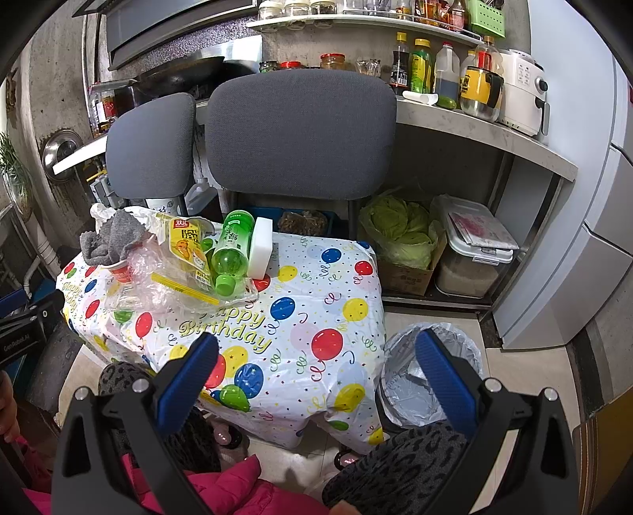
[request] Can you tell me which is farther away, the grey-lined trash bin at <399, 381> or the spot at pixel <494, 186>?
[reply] The spot at pixel <494, 186>
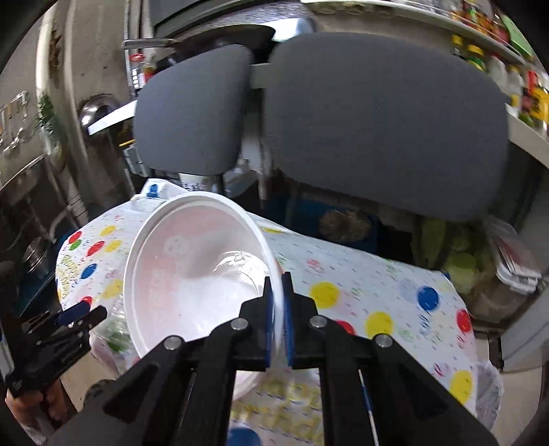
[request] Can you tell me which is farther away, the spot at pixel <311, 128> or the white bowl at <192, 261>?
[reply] The spot at pixel <311, 128>
